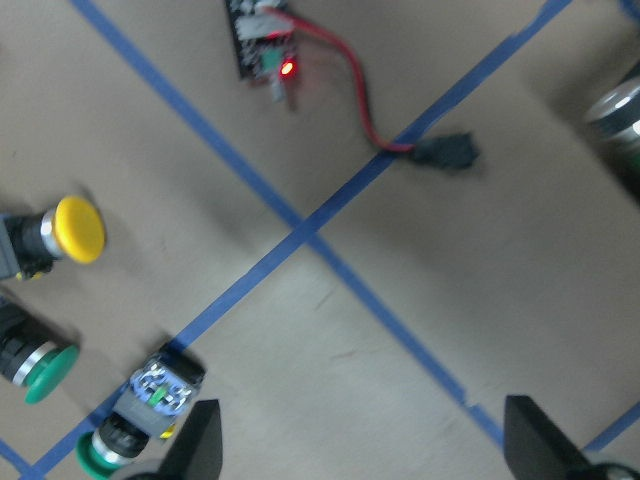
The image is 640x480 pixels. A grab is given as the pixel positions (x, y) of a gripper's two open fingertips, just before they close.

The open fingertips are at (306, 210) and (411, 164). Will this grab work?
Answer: No

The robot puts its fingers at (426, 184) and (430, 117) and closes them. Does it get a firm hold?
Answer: Yes

